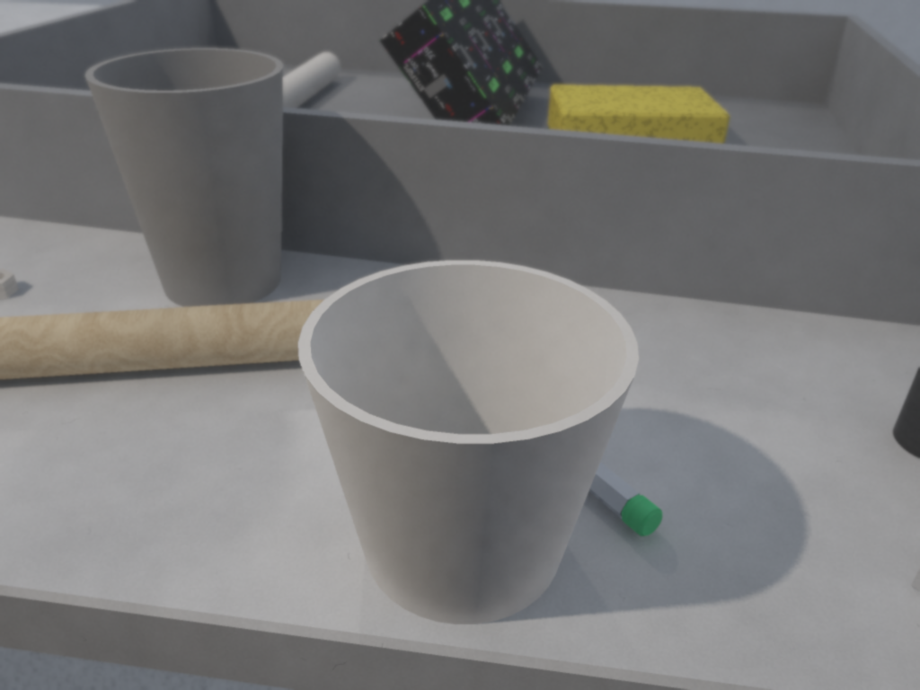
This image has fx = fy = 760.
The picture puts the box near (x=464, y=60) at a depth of 50.3 centimetres.
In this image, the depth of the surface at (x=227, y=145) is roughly 31.3 centimetres.
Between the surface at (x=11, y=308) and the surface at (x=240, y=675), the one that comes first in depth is the surface at (x=240, y=675).
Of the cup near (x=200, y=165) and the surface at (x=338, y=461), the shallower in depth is the surface at (x=338, y=461).
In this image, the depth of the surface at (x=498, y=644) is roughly 20.9 centimetres.
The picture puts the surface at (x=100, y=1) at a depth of 372.2 centimetres.
